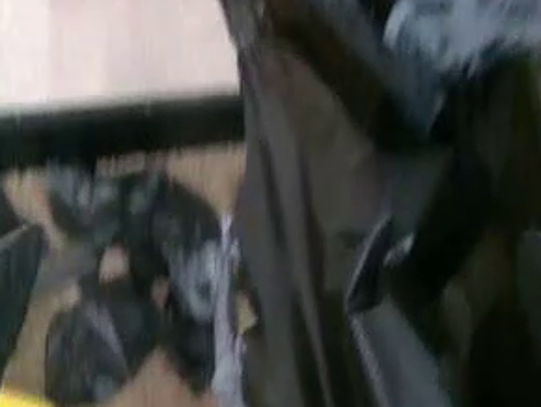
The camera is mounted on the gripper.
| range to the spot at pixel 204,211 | 20.3 in |
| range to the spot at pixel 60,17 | 16.3 in |
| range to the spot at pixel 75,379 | 16.7 in |
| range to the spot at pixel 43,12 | 16.0 in |
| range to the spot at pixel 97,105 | 19.0 in |
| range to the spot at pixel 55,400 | 16.3 in |
